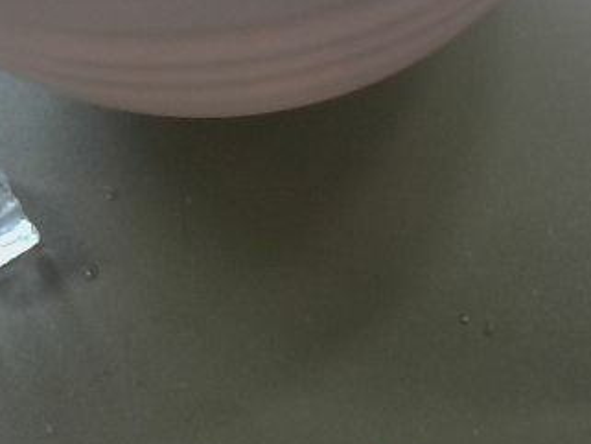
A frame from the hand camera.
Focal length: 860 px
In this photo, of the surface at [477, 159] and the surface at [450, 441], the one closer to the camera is the surface at [450, 441].
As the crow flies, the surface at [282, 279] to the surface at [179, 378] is 3 cm.
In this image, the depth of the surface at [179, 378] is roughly 19 cm.
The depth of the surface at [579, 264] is 20 cm.
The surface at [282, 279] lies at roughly 20 cm from the camera.
